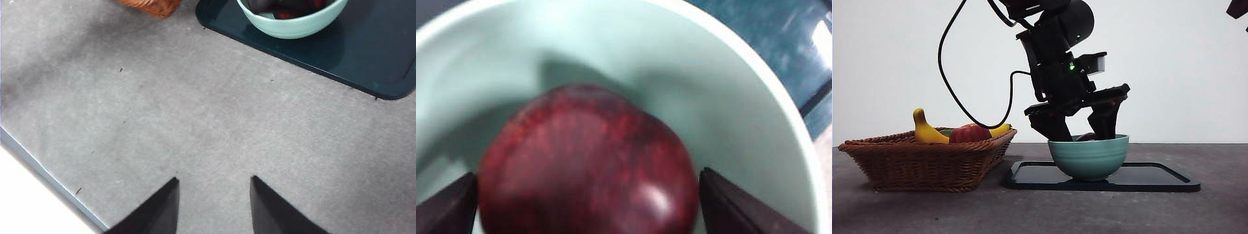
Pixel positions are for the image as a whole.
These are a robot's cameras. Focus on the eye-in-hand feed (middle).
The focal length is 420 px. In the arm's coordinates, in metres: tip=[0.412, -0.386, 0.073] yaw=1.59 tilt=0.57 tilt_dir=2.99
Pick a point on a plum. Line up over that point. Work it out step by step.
Plum: at (588, 193)
Spot straight below the gripper: (593, 182)
Gap right in the picture ≈ -0.005 m
Gap up in the picture ≈ -0.001 m
Picture right, in the arm's axes = (cos(yaw), sin(yaw)) = (cos(1.59), sin(1.59)) = (-0.019, 1.000)
Picture up, in the arm's axes = (-sin(yaw), cos(yaw)) = (-1.000, -0.019)
Move = gap right · picture right + gap up · picture up = -0.005 · (-0.019, 1.000) + (-0.001) · (-1.000, -0.019) = (0.001, -0.005) m
Target = tip + move = (0.412, -0.386) + (0.001, -0.005) = (0.413, -0.391) m
Length of the move = √(0.001² + (-0.005)²) = 0.005 m
Lined up to begin with (within 0.02 m)? 0.005 < 0.02, so yes
